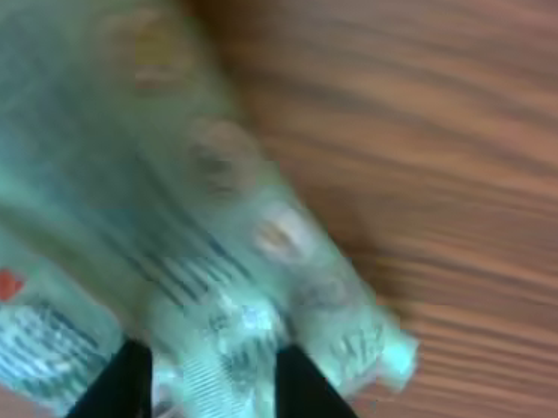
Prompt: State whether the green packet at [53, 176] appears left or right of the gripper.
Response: Left

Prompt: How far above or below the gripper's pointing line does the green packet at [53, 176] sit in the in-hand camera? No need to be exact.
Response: Up 0.04 metres

